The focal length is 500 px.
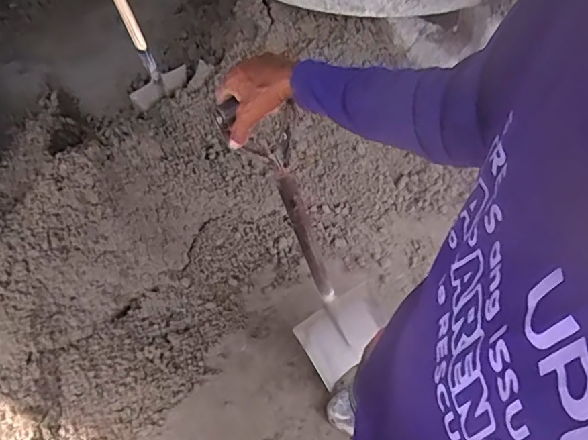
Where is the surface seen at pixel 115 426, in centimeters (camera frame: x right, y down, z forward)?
(-46.7, 54.1, 130.4)

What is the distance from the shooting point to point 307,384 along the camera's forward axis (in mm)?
1381

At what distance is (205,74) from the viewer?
1778mm

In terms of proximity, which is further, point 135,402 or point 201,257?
point 201,257

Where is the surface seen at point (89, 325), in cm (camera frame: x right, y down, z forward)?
(-54.8, 28.3, 133.4)

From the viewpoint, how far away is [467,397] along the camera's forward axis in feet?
1.008

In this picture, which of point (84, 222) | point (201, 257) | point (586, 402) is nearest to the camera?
point (586, 402)

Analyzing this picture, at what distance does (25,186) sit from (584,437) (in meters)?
1.956

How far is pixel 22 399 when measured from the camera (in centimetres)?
120.3

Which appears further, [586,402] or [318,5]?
[318,5]

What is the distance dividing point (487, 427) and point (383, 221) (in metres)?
1.441

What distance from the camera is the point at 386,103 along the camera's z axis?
1.800 ft

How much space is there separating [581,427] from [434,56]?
168.1 centimetres

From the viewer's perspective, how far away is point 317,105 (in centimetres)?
59.9

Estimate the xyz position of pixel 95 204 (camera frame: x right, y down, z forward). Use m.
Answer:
(-0.509, -0.040, 1.276)

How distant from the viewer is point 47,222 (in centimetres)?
122.7

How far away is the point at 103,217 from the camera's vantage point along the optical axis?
1290 millimetres

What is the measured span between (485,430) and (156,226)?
125.9 centimetres

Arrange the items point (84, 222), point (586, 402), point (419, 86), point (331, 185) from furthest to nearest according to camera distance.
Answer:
point (331, 185) > point (84, 222) > point (419, 86) > point (586, 402)

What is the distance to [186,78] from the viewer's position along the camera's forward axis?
1773 mm

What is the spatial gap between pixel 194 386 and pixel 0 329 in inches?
20.10

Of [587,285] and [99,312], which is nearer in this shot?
[587,285]

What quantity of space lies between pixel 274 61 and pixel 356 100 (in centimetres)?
12.7
